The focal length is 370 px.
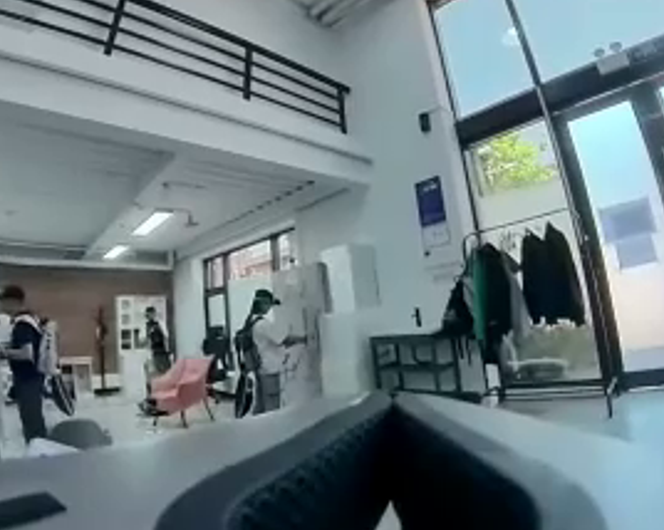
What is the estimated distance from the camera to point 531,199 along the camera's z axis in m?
3.180

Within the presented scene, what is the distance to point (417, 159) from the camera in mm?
3651

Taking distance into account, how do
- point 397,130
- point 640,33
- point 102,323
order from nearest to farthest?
1. point 640,33
2. point 397,130
3. point 102,323

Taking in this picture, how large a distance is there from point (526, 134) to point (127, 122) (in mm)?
3481

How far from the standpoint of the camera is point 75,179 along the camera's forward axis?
12.424ft

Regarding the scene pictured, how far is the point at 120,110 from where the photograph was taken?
245.5cm

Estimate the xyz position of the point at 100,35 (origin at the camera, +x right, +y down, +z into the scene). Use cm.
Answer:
(-198.3, -177.5, 254.0)

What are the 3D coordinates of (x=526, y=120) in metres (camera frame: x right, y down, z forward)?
(1.855, -1.365, 3.086)

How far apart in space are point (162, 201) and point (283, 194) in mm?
1571

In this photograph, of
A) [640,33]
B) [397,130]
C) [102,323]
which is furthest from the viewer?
[102,323]

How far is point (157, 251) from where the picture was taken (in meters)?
7.686

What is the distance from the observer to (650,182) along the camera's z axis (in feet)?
7.887

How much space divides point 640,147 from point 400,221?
2.416 meters

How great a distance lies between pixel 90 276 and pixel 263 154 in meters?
5.484

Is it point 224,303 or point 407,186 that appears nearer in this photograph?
point 407,186

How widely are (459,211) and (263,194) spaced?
269.9cm

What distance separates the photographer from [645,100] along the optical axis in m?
2.312

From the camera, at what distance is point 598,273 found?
2.763 meters

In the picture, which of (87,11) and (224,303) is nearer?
(87,11)

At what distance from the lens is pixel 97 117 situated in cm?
236.1

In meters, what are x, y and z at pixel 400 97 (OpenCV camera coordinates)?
(0.722, -1.836, 3.788)

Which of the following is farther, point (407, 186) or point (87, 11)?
point (407, 186)

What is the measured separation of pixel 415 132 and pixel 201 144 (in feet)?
6.972
